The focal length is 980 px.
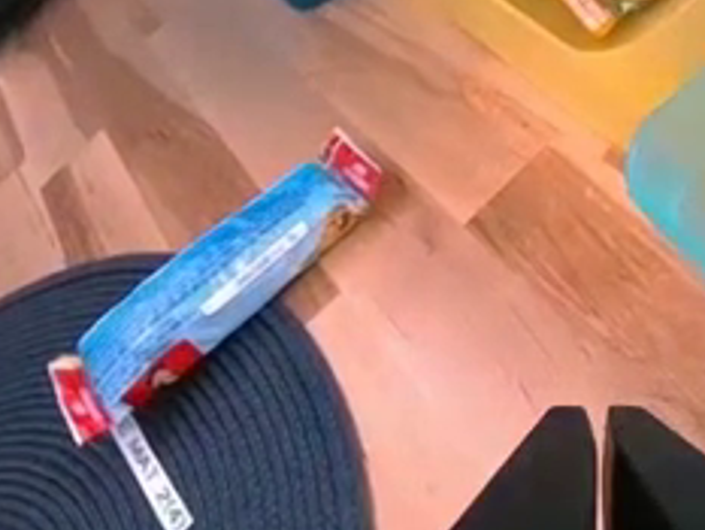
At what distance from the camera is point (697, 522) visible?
7.1 cm

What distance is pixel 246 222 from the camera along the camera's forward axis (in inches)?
13.87

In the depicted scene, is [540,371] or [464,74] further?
[464,74]

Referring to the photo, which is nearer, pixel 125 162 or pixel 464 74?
pixel 464 74

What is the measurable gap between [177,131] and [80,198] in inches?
2.33

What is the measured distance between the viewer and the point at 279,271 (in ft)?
1.136

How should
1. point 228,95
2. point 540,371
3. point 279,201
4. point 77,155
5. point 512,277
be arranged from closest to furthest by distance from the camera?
point 540,371
point 512,277
point 279,201
point 228,95
point 77,155

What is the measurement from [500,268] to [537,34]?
7.4 cm

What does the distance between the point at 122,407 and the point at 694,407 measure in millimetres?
197

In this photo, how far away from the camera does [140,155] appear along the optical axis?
47.9cm

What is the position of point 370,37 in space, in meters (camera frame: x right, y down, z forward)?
(0.009, -0.096, 0.418)

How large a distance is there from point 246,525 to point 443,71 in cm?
18.1

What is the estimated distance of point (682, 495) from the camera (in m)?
0.076

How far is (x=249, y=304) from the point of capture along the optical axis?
347 millimetres

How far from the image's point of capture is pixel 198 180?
1.425 feet

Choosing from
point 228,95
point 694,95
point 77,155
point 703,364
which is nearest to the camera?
point 694,95

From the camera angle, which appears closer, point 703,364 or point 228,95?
point 703,364

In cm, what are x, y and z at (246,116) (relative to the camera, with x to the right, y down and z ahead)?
(-4.5, -6.5, 44.3)

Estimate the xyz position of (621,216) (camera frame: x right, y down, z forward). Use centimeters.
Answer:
(7.9, -1.4, 27.8)

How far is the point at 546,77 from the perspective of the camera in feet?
0.982

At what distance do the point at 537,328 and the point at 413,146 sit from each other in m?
0.107

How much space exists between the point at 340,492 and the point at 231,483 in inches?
1.72

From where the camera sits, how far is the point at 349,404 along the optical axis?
302 millimetres
